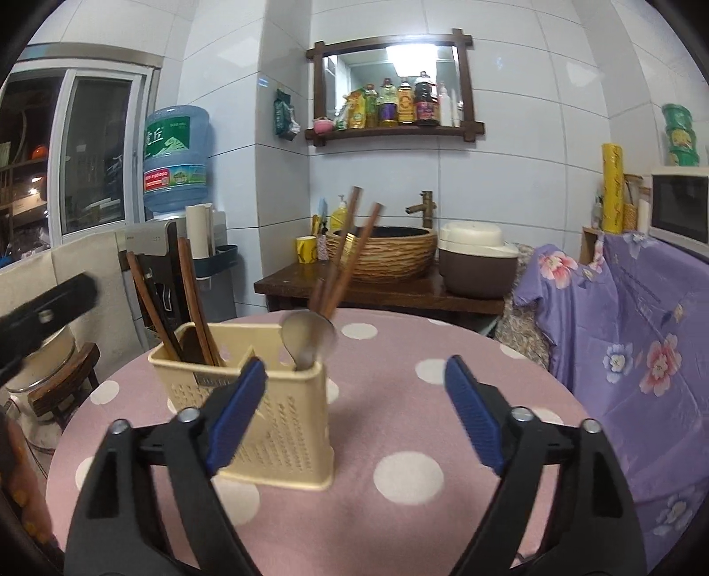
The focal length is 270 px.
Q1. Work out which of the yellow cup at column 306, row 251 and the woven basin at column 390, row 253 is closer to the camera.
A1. The woven basin.

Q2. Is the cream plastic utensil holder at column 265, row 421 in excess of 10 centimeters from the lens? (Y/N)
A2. Y.

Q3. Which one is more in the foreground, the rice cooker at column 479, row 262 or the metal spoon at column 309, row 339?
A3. The metal spoon.

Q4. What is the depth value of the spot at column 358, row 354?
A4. Approximately 46.3 centimeters.

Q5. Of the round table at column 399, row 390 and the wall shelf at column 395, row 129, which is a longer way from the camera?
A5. The wall shelf.

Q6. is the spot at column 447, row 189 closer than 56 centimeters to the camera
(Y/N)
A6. N.

